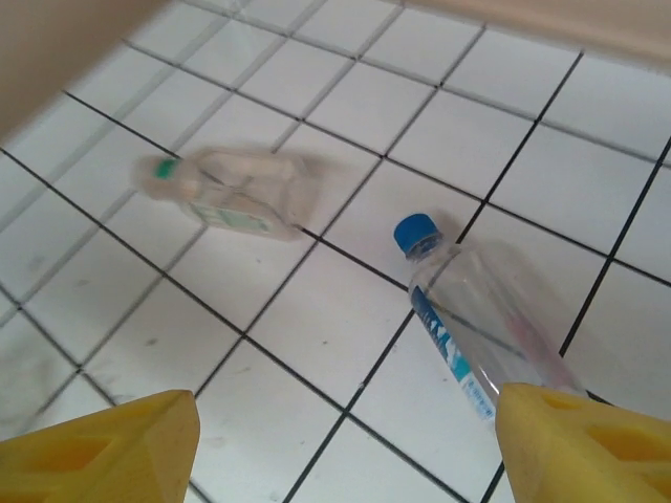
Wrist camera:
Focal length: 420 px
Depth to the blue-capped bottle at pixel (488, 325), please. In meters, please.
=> The z-distance from the camera to the blue-capped bottle at pixel (488, 325) is 0.297 meters.
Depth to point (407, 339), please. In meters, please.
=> The z-distance from the camera to point (407, 339) is 0.303 meters.
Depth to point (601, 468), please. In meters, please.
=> The z-distance from the camera to point (601, 468) is 0.058 meters.
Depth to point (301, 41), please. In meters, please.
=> The z-distance from the camera to point (301, 41) is 0.477 meters.
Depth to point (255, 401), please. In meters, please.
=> The z-distance from the camera to point (255, 401) is 0.301 meters.
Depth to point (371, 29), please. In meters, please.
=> The z-distance from the camera to point (371, 29) is 0.465 meters.
